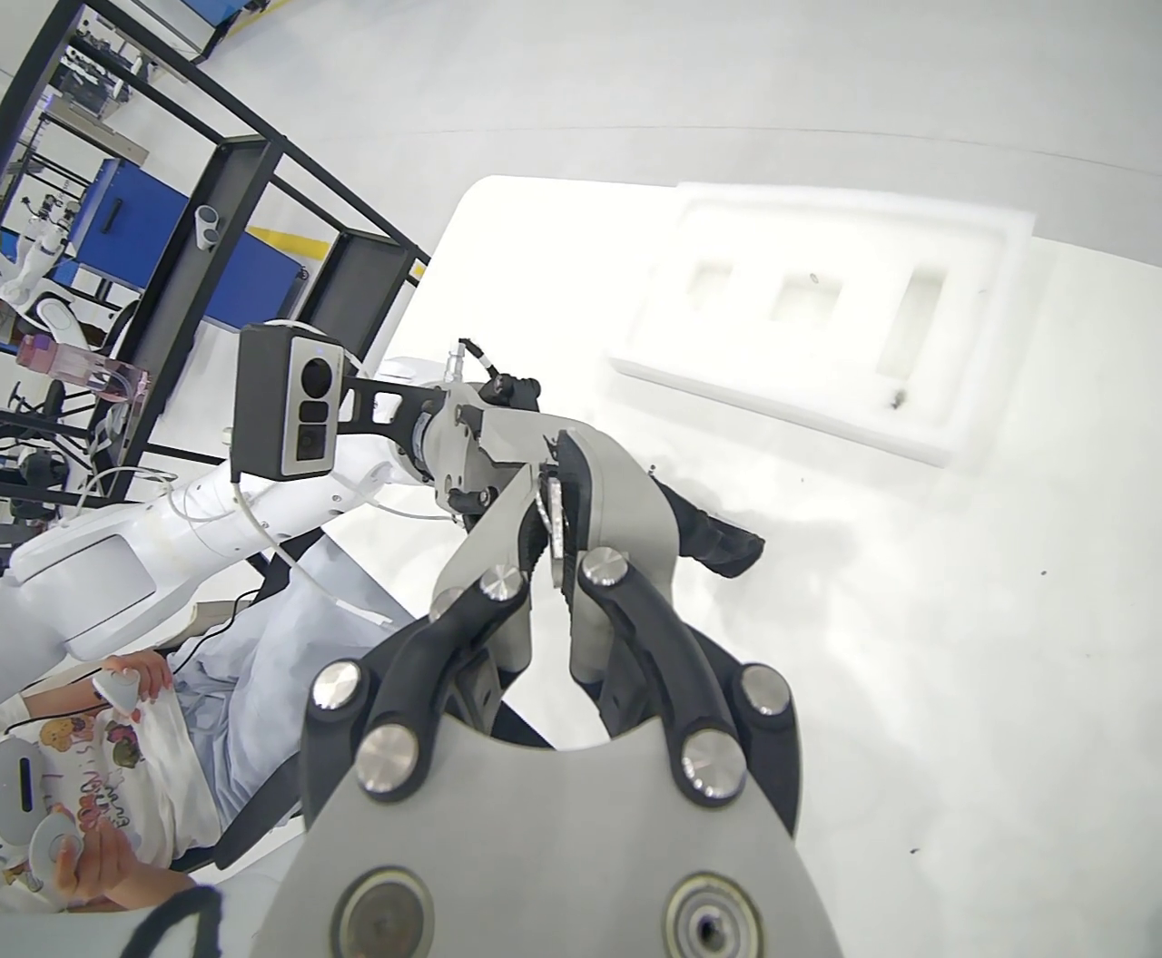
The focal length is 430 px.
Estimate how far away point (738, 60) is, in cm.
117.9
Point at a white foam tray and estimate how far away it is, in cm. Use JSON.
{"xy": [981, 237], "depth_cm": 31.1}
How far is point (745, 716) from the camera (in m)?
0.065
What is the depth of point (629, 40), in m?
1.395
